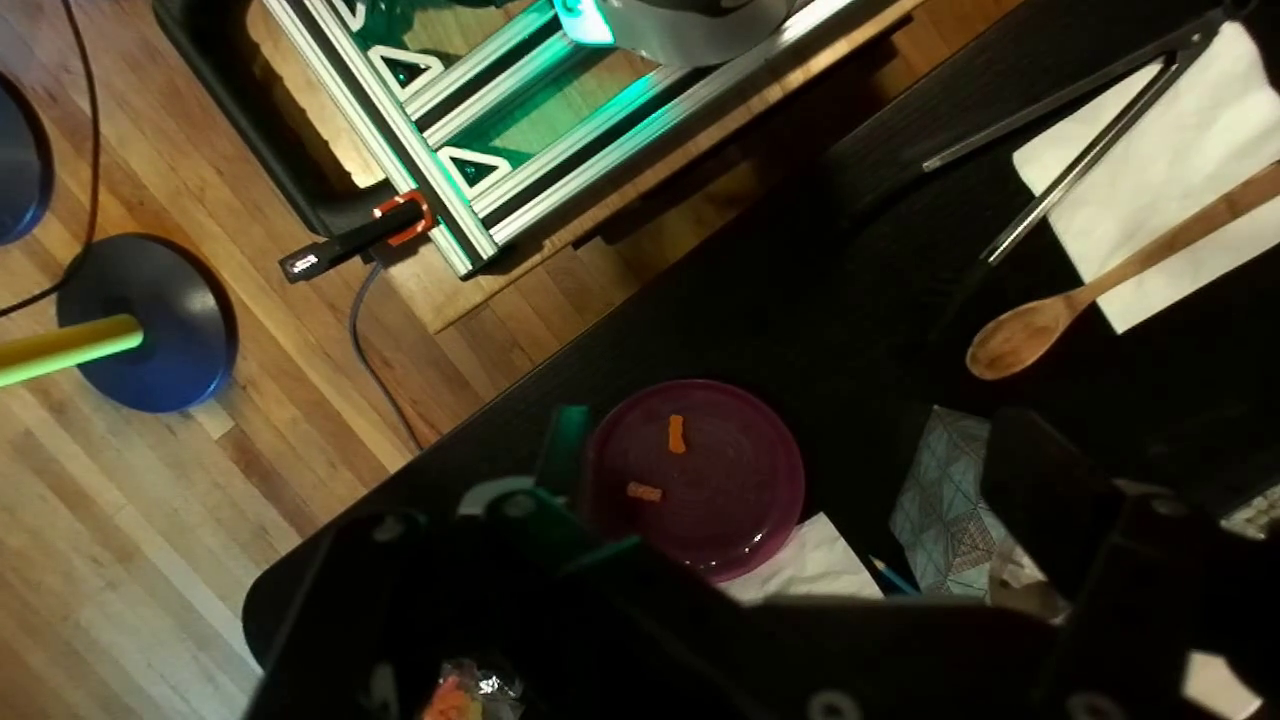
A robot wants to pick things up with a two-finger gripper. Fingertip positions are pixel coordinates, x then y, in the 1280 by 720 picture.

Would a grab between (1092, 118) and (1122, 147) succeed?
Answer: No

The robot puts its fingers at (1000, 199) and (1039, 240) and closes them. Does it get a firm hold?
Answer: Yes

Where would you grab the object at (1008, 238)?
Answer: [[1017, 194], [1046, 222]]

